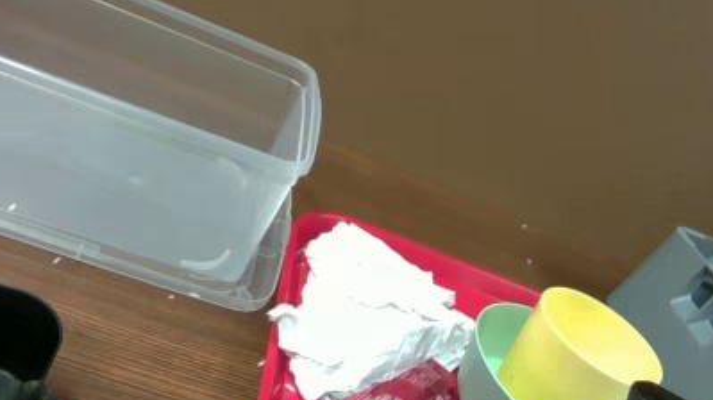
Is the point at (451, 370) set back farther from the camera than the point at (583, 34)? Return a boolean.

False

What's the camera depth reading for the point at (678, 11)?

Roughly 22.4 inches from the viewpoint.

What depth would a depth sensor at the camera report for the point at (426, 322)?

Close to 15.8 inches.

What's the depth to the point at (431, 368)?

About 14.1 inches from the camera.

How far does the camera sit from the point at (690, 166)?

Its depth is about 25.8 inches.

For this image, is the point at (424, 291) less than 30 inches away from the camera? Return a boolean.

True

